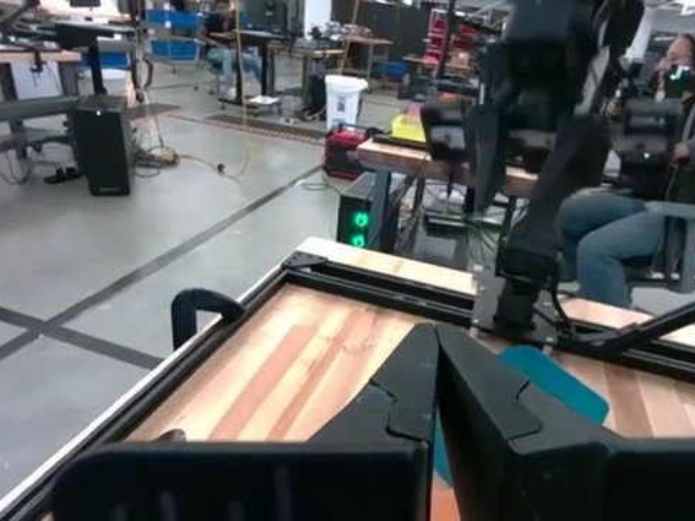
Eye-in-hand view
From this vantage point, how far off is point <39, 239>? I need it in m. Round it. 2.75m
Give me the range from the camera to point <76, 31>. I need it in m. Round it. 3.57m
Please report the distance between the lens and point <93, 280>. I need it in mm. 2424mm
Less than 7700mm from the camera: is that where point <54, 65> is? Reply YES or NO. YES
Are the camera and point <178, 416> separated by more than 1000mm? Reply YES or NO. NO
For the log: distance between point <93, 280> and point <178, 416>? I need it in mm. 2187mm
